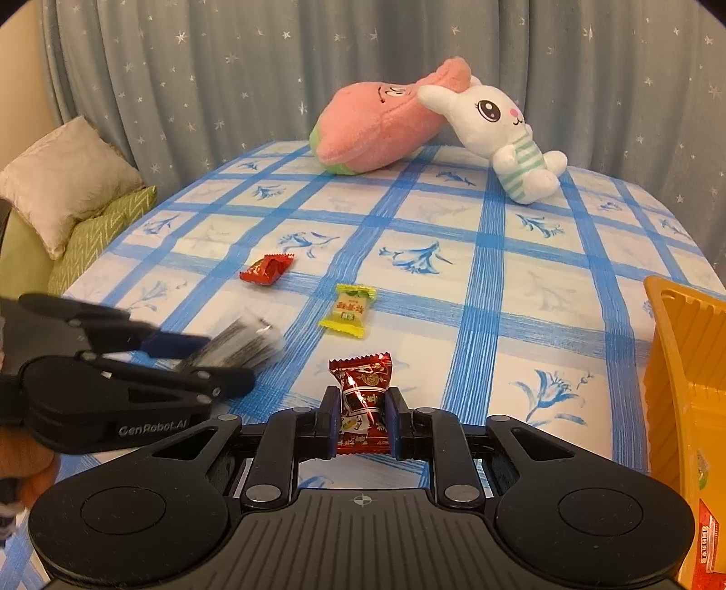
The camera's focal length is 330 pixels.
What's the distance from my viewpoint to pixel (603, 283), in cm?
25.4
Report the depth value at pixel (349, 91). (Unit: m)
0.388
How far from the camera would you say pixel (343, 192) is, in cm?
40.7
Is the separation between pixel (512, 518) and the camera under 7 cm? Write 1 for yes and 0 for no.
1
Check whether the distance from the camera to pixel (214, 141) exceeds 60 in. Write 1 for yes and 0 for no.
0
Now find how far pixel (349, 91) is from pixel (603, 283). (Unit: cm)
38.5
